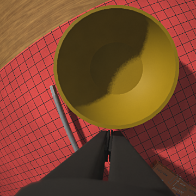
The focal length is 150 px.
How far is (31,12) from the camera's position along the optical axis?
939mm

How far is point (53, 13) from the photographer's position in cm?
91.9

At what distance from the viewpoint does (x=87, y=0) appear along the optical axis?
0.878 m

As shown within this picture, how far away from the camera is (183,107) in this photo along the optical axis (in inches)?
5.41

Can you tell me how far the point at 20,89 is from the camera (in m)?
0.159

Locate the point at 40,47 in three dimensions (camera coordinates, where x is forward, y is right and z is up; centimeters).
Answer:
(15.0, -6.3, 5.3)

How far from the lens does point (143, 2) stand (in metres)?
0.130

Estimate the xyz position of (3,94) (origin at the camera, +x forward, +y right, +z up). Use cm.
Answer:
(16.3, -11.7, 0.4)

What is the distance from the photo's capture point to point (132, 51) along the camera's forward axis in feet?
0.440

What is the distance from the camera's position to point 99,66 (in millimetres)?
140

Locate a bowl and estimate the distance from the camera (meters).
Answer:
[116, 67], 0.138 meters
